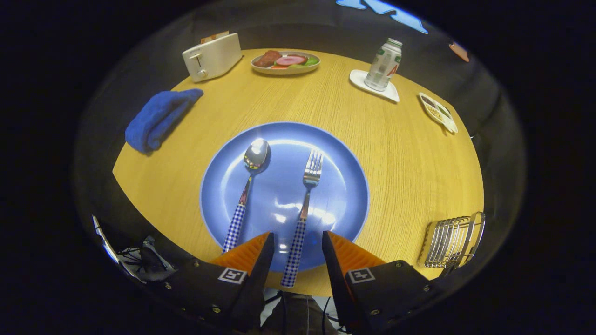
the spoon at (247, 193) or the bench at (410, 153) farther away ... The bench
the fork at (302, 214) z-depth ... 172 millimetres
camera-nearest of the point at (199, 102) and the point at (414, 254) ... The point at (414, 254)
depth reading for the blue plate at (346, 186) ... 191 millimetres
